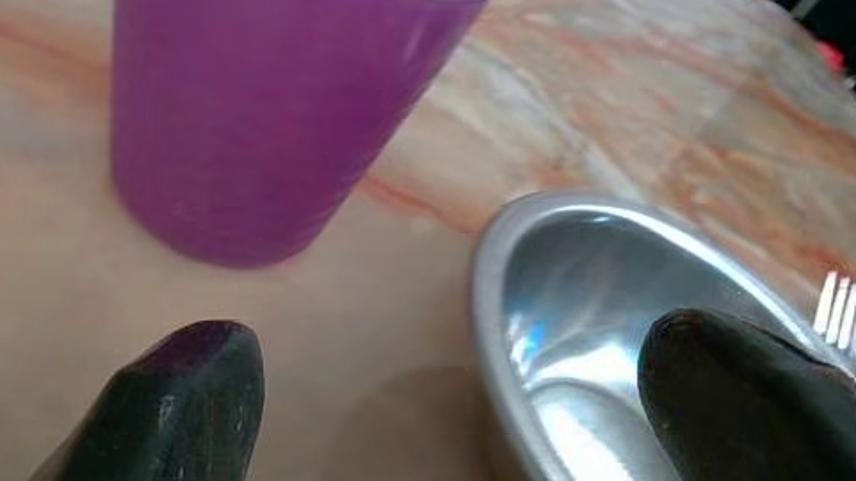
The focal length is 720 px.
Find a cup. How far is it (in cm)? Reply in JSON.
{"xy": [276, 52], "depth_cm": 11.8}
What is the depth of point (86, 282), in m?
0.15
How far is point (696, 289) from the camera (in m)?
0.19
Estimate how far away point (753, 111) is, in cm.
47.8
